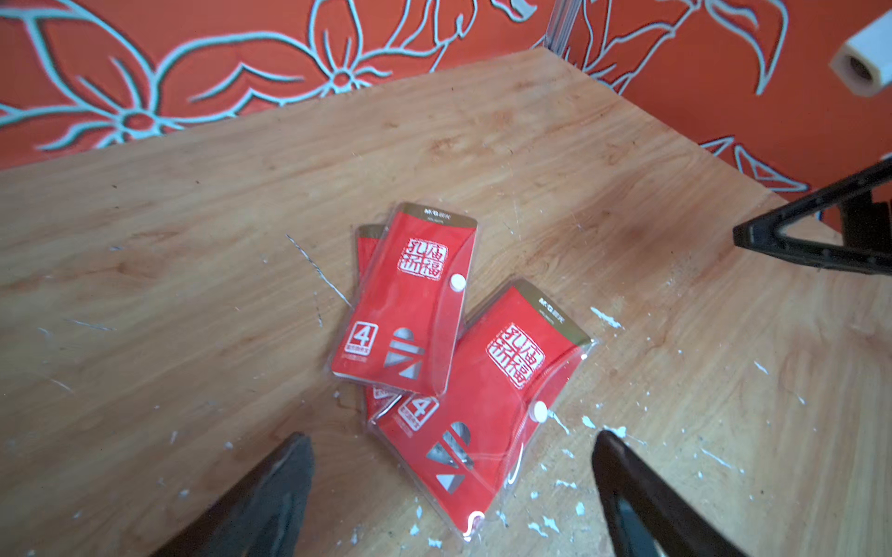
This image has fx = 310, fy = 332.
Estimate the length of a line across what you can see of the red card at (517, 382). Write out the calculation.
True size ≈ 16.0 cm
Edges: (419, 481), (575, 324)
Size in pixels = √((575 − 419)² + (481 − 324)²) = 221 px
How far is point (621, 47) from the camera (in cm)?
57.5
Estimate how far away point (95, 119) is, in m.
0.294
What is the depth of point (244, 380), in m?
0.210
